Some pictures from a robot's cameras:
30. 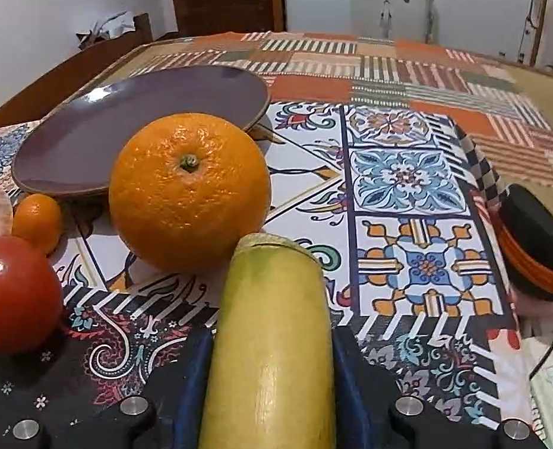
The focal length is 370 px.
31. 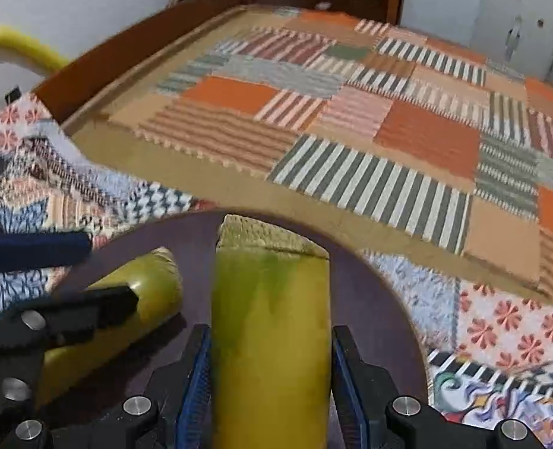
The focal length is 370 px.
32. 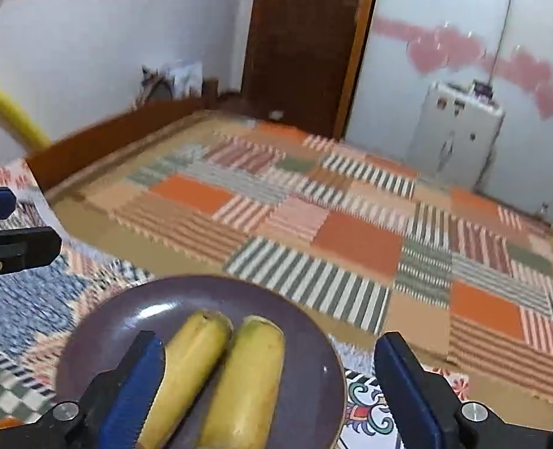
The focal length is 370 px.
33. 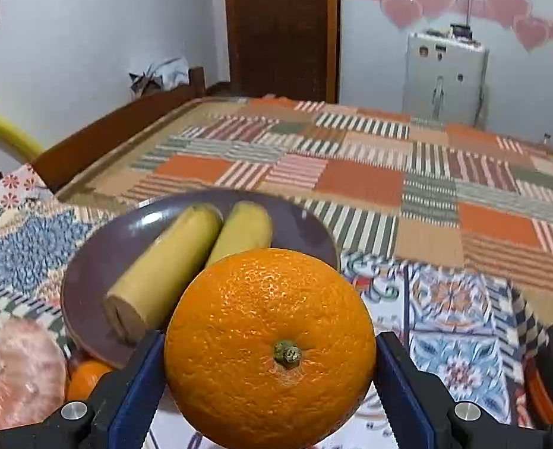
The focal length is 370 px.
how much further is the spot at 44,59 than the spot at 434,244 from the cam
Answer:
about 62.2 cm
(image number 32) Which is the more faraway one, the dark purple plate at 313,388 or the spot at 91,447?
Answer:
the dark purple plate at 313,388
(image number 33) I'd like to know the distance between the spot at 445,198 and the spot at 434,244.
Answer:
about 17.5 cm
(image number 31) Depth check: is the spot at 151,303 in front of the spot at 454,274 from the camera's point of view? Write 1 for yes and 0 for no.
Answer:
1
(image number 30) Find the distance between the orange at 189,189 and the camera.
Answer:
about 12.4 cm
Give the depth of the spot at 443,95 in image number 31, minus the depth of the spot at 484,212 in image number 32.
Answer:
-32.8 cm
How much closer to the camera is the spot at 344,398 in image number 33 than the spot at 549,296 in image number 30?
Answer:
18.0 cm
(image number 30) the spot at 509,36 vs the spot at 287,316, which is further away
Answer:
the spot at 509,36
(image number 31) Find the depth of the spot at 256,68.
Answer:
about 76.1 cm
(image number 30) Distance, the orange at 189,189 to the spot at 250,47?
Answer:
about 108.1 cm
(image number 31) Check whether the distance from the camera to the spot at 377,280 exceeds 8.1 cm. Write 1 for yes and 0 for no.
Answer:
1
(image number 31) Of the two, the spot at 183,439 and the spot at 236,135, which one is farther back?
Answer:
the spot at 236,135
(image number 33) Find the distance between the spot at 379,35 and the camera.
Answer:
about 175.7 cm
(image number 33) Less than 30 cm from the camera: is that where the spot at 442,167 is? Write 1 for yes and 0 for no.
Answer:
0
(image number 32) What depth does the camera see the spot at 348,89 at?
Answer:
about 188.0 cm
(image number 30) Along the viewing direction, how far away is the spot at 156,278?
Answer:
about 15.7 cm
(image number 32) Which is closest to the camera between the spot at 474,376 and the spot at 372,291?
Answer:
the spot at 474,376
